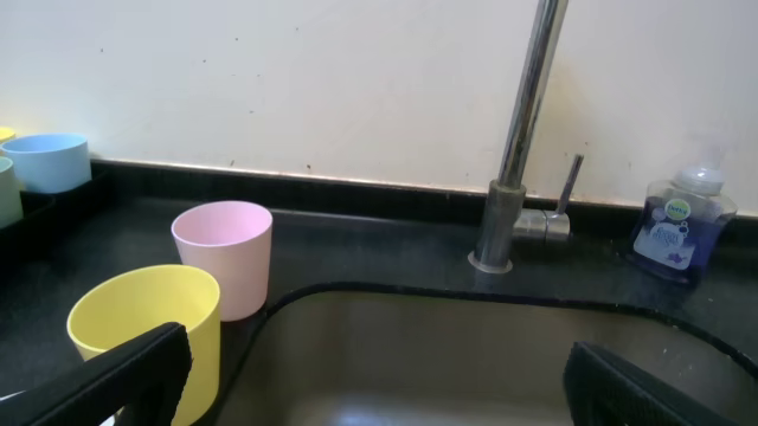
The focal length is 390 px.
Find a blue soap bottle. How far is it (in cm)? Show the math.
Location: (675, 231)
Opposite edges: (651, 270), (709, 167)
Apparent span = √((709 − 651)² + (270 − 167)²) = 118 px
Actual span ≈ 11.6 cm
Distance = focal length × actual span ÷ apparent span = 390 × 11.6 ÷ 118 = 38.3 cm
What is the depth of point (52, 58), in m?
0.411
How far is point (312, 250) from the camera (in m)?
0.396
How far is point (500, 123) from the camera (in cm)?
43.0
